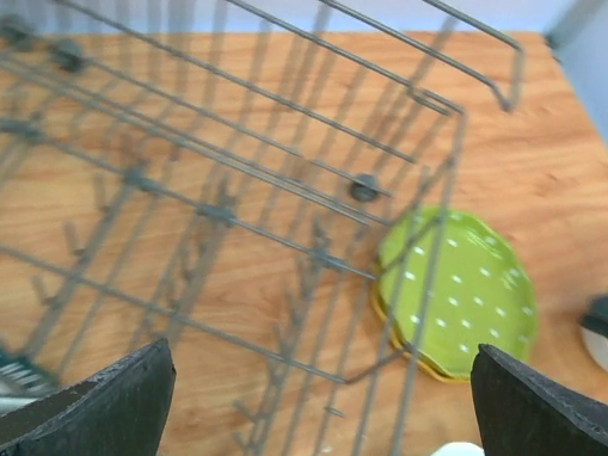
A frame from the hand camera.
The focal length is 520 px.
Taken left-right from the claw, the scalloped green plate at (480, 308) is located 165 mm right.
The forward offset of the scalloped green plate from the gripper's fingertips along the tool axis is 253 mm.
